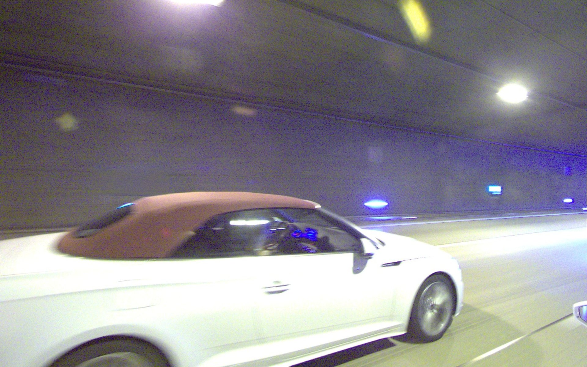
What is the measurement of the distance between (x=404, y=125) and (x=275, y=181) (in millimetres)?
7634

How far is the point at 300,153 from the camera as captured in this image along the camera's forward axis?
39.5ft

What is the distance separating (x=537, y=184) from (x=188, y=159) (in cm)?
2419

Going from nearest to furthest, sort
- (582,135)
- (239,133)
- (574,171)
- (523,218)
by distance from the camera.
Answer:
1. (239,133)
2. (523,218)
3. (582,135)
4. (574,171)

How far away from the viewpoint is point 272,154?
11.4 metres

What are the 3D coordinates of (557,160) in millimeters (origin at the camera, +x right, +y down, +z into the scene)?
(20427, -1874, 23486)

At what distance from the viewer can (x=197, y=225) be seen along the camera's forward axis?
7.07ft

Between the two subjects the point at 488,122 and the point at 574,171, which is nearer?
the point at 488,122

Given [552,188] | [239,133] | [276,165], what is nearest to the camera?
[239,133]

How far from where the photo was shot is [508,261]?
613 centimetres

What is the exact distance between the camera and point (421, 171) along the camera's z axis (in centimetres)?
1568

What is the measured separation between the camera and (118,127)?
29.0 ft

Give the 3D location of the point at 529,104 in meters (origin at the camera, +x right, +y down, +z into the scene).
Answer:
(10.01, -3.34, 12.88)

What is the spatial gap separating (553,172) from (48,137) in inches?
1193

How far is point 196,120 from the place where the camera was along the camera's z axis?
9.99 meters

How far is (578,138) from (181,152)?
1013 inches

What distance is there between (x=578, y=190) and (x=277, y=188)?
27.7 metres

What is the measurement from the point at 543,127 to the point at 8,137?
23.8 m

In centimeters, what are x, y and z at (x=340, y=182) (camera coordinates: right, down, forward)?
(192, -13, 1303)

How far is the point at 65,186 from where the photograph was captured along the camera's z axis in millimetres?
8194

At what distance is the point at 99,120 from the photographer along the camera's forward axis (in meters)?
8.67

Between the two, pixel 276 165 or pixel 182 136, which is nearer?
pixel 182 136

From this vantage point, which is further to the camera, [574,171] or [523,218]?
[574,171]
